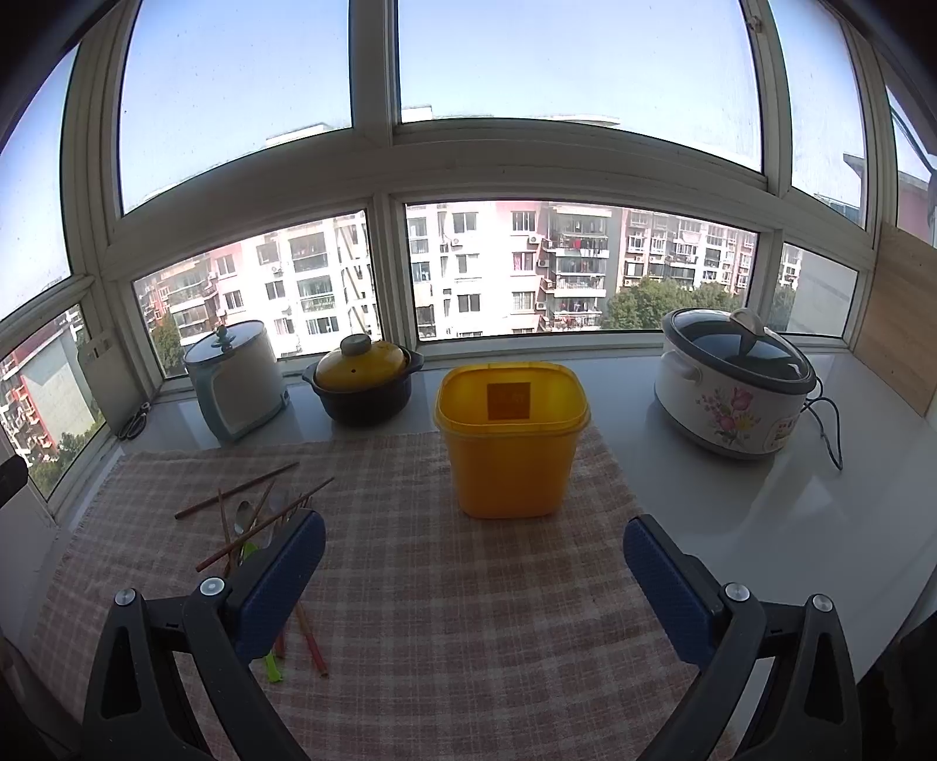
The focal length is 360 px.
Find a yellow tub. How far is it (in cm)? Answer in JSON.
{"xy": [505, 455], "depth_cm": 32.2}
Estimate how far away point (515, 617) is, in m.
0.293
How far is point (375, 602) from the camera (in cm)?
30.9
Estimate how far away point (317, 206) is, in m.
0.508
